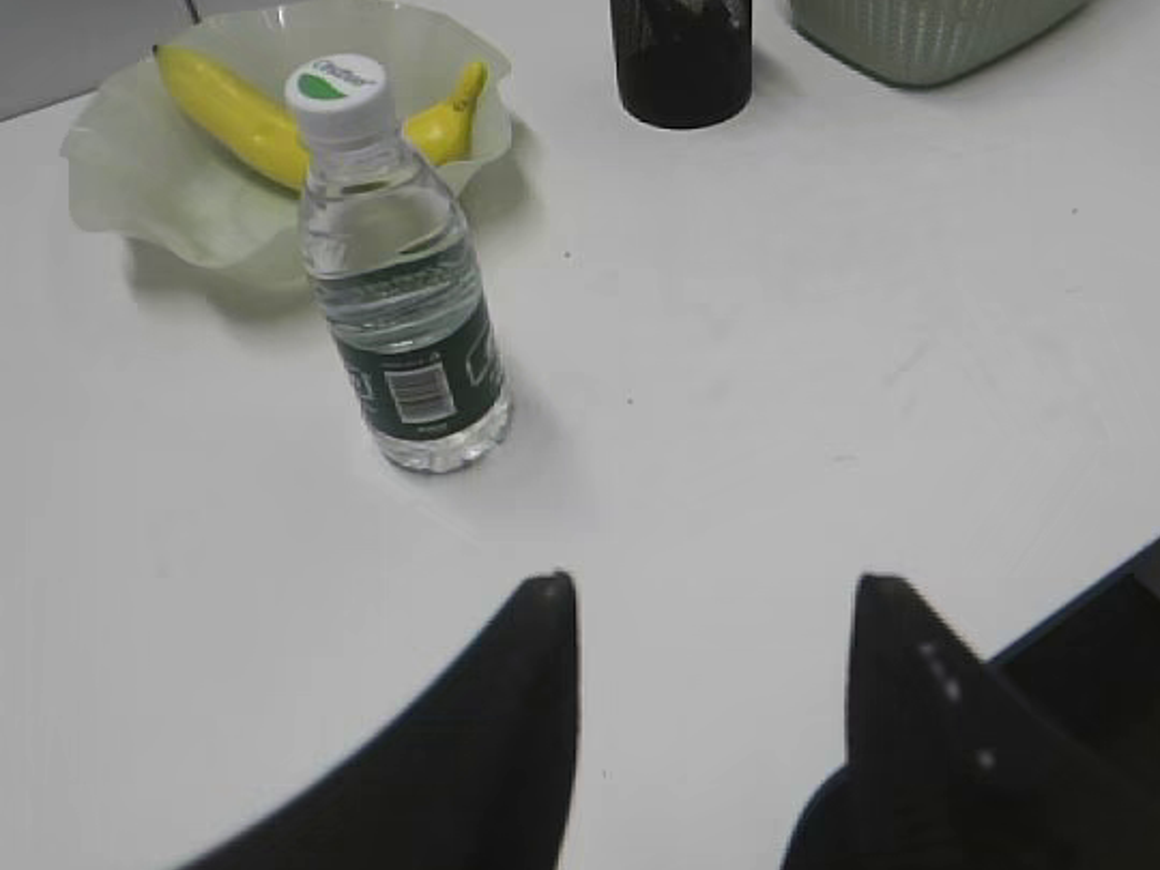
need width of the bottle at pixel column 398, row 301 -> Maybe 5.5 centimeters.
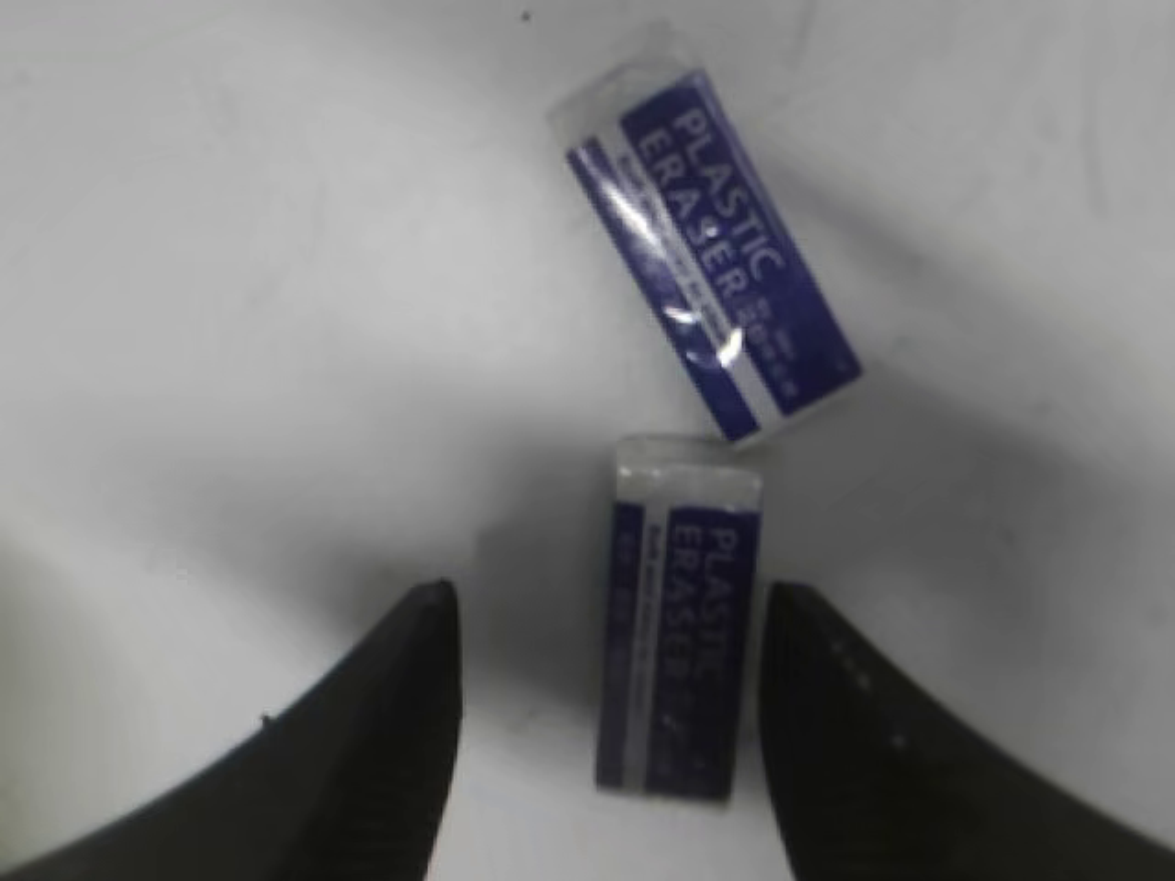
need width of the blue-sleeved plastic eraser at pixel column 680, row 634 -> Maybe 2.0 centimeters.
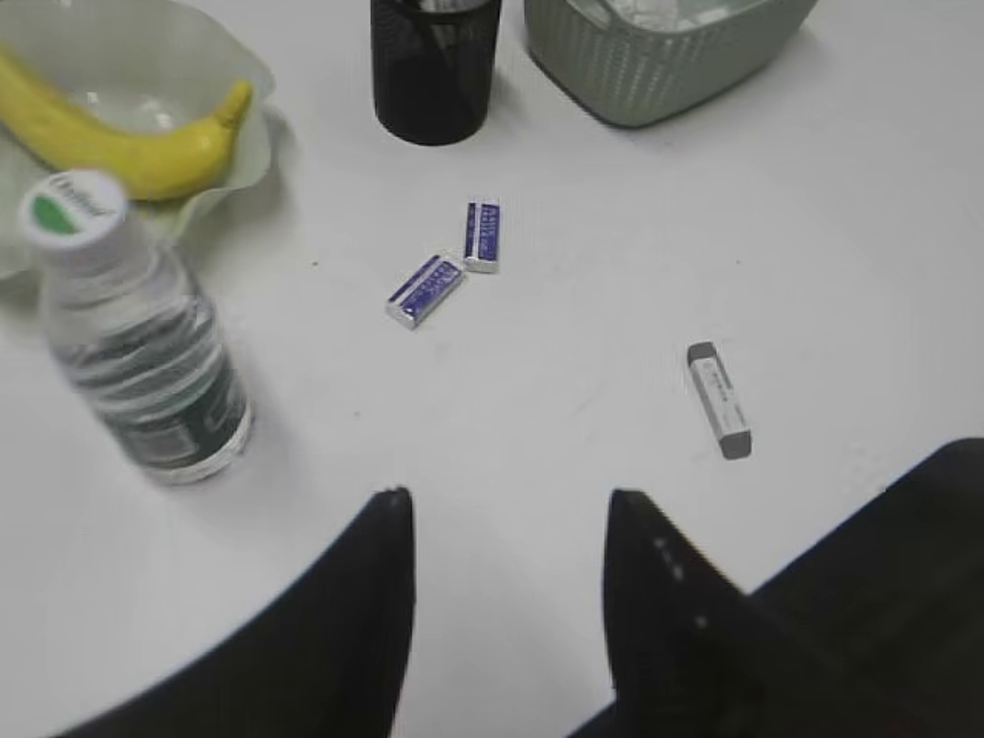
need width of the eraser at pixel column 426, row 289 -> Maybe 2.3 centimeters.
